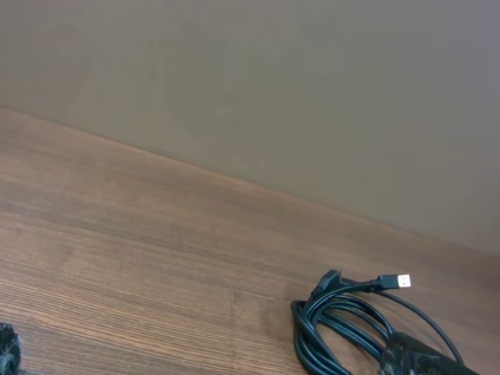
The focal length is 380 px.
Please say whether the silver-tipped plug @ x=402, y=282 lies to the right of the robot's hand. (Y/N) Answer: Y
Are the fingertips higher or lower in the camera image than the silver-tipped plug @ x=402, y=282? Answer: lower
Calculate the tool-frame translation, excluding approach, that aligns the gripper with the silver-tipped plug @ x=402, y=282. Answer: right: 20.6 centimeters, then down: 16.8 centimeters
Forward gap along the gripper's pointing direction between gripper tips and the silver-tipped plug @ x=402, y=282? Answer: approx. 25.6 centimeters
